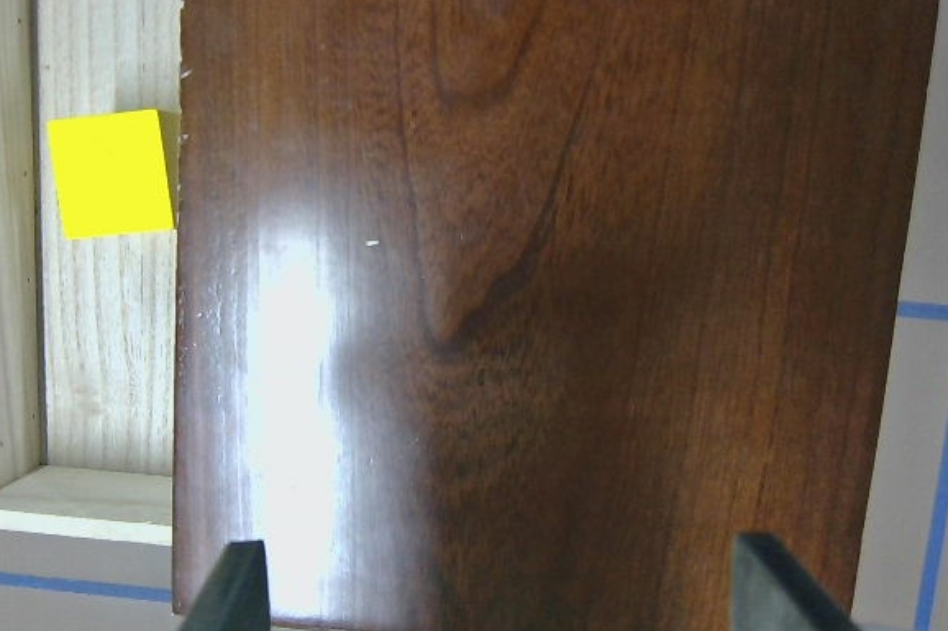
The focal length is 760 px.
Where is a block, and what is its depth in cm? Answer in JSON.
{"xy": [112, 172], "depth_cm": 31.7}
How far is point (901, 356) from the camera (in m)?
0.478
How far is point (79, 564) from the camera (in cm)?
53.7
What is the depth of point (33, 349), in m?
0.380
